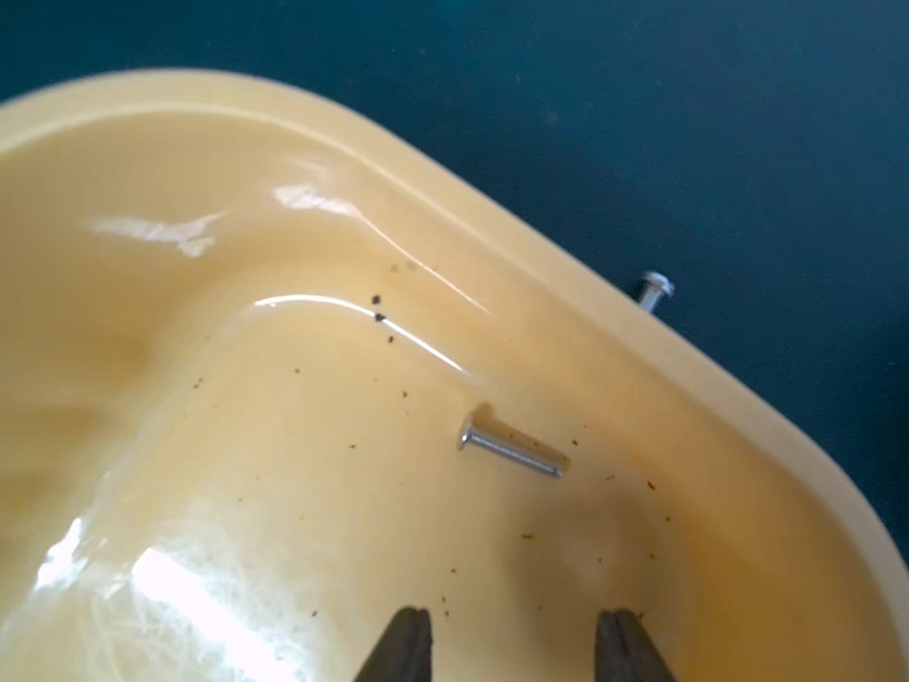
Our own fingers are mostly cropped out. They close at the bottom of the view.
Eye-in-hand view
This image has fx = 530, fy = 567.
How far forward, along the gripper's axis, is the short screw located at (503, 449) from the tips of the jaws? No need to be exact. About 2 inches
